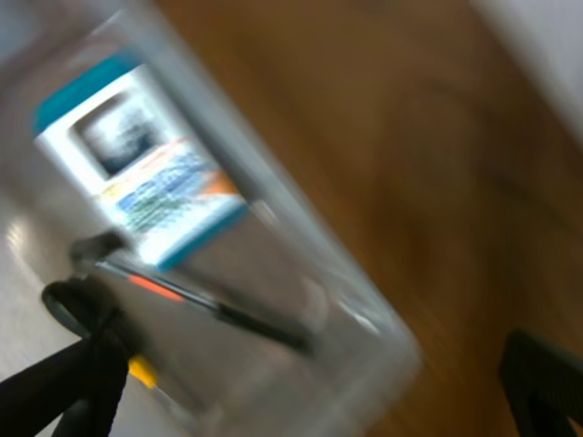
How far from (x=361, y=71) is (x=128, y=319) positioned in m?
0.269

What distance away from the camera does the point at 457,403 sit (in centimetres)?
33.7

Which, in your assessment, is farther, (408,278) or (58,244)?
(408,278)

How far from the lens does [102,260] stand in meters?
0.298

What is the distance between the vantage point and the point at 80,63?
0.295m

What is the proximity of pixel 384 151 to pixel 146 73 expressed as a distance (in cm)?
19.6

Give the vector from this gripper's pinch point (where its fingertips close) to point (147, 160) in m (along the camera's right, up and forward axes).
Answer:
(-0.103, 0.074, 0.181)

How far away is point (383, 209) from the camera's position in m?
0.327

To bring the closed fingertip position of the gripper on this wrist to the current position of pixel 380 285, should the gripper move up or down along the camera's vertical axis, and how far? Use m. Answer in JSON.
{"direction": "down", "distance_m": 0.022}

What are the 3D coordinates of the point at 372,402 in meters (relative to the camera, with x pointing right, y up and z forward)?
(0.068, -0.154, 0.327)

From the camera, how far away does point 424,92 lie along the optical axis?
33.1 centimetres

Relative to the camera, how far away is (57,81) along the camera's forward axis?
0.293 meters

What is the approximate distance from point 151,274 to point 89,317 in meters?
0.052

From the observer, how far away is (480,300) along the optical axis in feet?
1.112

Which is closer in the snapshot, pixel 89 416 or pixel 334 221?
pixel 89 416

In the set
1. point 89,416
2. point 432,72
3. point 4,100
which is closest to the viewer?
point 89,416

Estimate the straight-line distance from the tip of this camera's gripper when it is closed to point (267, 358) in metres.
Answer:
0.234

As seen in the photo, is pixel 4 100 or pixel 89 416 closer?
pixel 89 416

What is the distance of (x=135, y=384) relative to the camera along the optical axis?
0.302 metres

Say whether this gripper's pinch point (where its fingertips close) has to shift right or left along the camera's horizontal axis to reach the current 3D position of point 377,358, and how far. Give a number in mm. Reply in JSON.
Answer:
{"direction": "right", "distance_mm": 68}

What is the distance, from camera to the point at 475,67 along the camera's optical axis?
337 millimetres

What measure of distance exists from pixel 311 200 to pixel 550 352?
0.249 meters

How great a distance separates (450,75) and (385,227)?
0.144 metres

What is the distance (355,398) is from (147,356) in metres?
0.170

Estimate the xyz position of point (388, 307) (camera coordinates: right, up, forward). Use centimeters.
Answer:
(8.2, -7.5, 32.8)

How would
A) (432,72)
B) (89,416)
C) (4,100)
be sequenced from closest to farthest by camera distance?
1. (89,416)
2. (4,100)
3. (432,72)

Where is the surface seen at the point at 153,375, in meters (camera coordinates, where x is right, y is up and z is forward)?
(-0.104, -0.119, 0.303)
